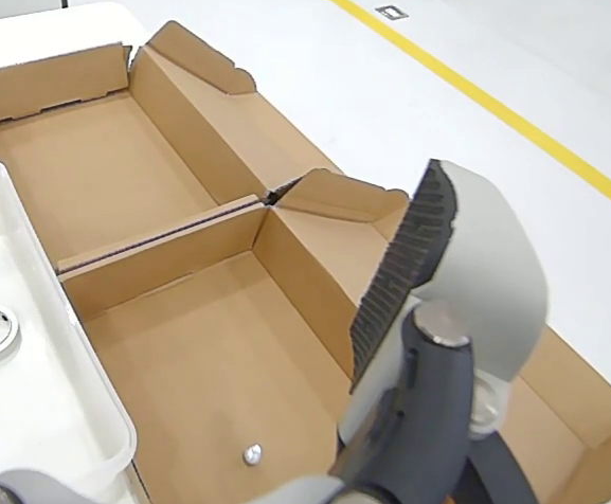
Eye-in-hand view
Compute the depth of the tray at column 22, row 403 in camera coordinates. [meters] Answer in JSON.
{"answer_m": 0.39}
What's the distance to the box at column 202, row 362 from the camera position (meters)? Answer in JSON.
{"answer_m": 0.46}
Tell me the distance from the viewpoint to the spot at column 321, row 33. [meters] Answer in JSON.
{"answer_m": 2.21}
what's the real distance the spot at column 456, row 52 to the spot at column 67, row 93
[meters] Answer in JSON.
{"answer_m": 2.08}
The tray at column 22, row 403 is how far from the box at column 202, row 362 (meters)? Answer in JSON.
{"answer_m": 0.15}
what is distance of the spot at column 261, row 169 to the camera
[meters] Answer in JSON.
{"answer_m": 0.55}
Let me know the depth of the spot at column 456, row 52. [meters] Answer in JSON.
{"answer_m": 2.33}
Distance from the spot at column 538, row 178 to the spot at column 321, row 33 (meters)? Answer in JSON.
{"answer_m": 1.04}
